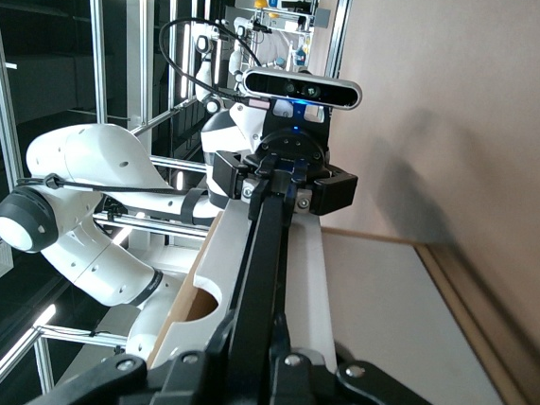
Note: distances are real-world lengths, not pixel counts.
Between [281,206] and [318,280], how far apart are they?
0.178 ft

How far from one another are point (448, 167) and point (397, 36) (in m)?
0.347

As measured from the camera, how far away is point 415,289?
0.946ft

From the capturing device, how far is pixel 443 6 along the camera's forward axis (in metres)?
0.411

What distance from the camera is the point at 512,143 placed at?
0.249 m

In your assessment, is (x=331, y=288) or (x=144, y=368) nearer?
(x=144, y=368)

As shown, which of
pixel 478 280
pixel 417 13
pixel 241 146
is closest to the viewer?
pixel 478 280

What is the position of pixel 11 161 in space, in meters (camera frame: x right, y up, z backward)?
(-1.005, 0.160, -1.443)

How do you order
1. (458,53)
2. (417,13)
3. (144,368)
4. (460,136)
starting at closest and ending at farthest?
(144,368) → (460,136) → (458,53) → (417,13)

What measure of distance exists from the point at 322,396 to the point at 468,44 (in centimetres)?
34.9

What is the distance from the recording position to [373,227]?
1.843 feet

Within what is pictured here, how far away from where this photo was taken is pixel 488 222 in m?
0.262

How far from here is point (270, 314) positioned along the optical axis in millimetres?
149

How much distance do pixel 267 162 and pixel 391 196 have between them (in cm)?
26.9

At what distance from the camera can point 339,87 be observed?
0.313m

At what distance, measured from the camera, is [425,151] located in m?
0.400

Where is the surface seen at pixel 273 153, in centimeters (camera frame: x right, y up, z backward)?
(0.3, 4.1, -30.8)

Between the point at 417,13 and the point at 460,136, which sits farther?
the point at 417,13

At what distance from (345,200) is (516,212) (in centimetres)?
12.3

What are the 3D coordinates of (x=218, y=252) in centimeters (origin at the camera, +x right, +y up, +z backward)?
(-3.2, -3.1, -23.0)

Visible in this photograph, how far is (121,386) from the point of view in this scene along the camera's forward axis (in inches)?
4.16

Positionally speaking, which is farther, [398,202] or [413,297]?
[398,202]
